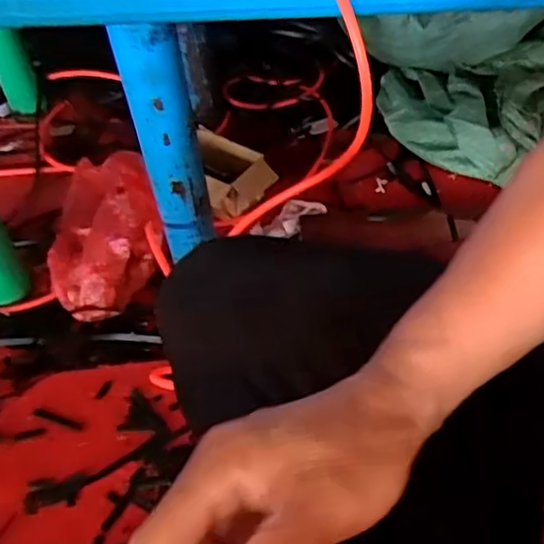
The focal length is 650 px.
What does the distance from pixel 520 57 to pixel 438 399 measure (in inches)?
38.44

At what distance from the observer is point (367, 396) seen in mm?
236

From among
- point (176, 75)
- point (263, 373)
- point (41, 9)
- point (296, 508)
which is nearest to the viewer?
point (296, 508)

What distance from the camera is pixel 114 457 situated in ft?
2.55

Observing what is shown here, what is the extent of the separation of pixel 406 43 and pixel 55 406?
0.76 metres

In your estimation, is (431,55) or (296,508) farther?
(431,55)

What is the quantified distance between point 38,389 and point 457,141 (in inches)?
28.23

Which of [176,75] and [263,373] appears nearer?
[263,373]

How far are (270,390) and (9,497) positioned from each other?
508 millimetres

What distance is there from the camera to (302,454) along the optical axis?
0.22 m

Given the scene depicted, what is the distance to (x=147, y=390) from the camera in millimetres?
837

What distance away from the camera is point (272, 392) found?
0.37 m

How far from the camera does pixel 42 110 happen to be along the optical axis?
4.027ft

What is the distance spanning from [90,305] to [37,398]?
13.5cm

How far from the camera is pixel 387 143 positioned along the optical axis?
1.14 meters

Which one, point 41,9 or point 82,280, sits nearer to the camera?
point 41,9

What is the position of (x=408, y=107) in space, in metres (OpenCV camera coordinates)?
(0.241, -0.288, 1.104)

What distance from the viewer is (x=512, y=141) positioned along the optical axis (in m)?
0.97

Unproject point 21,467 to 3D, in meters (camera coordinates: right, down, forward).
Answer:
(-0.271, 0.216, 0.780)

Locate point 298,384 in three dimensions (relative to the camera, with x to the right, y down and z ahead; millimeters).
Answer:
(16, 63, 370)

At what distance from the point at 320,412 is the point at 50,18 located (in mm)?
408

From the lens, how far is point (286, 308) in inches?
15.51

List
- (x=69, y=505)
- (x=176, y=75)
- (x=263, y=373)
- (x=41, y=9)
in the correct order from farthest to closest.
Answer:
(x=69, y=505)
(x=176, y=75)
(x=41, y=9)
(x=263, y=373)
